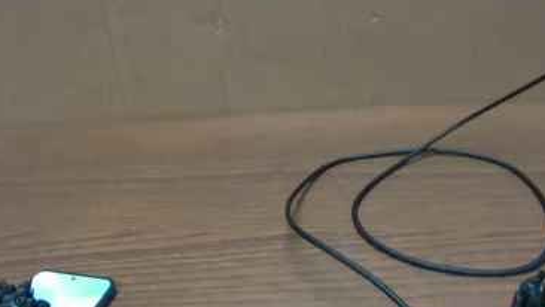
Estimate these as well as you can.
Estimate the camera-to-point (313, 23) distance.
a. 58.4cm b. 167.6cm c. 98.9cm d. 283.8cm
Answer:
a
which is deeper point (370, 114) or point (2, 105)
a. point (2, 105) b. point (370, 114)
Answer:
a
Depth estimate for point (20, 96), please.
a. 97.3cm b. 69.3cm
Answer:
b
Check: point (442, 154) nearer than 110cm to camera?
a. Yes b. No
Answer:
a
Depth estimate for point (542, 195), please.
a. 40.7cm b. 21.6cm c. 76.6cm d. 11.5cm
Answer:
a
